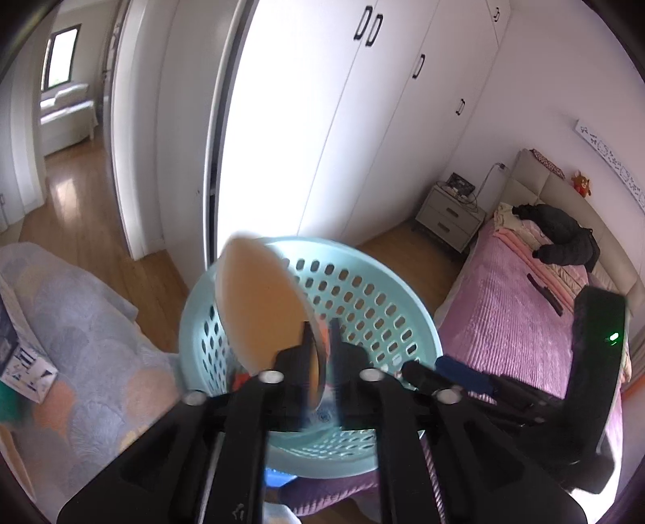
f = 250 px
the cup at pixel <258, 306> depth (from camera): 12.8 cm.
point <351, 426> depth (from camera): 6.8 cm.
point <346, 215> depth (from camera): 112.6 cm.
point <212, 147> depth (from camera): 45.3 cm.
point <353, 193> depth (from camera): 103.3 cm.
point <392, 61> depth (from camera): 58.6 cm.
